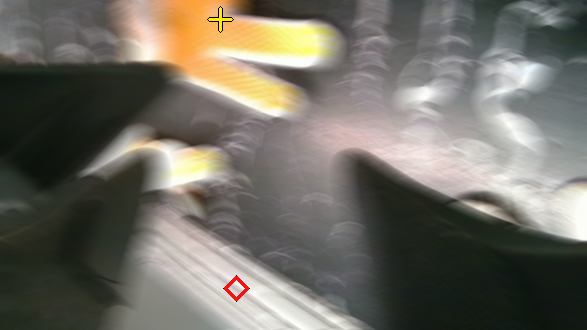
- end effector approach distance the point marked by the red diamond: 3.6 cm
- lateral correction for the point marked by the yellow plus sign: left
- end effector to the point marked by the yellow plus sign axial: 14.3 cm
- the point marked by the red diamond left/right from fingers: 1.8 cm left
